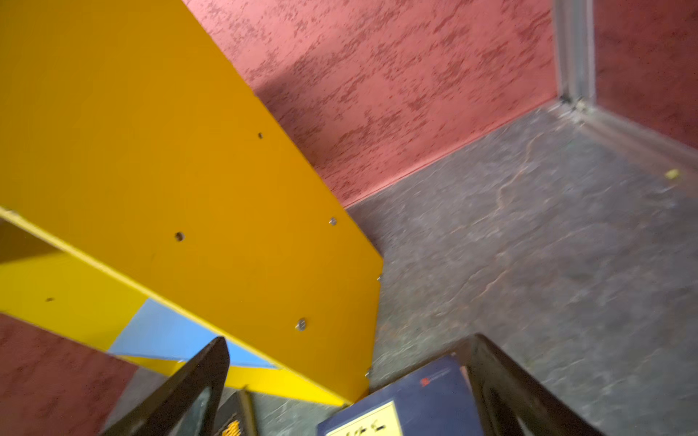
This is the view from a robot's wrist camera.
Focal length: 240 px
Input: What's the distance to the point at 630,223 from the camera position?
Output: The camera is 25.9 centimeters from the point at 630,223.
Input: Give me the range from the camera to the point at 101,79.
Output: Roughly 15.6 centimeters.
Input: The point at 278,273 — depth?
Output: Maybe 23.1 centimeters.
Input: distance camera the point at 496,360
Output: It's about 7.7 centimeters away.
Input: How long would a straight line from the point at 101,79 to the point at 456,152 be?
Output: Somewhere around 50.8 centimeters.
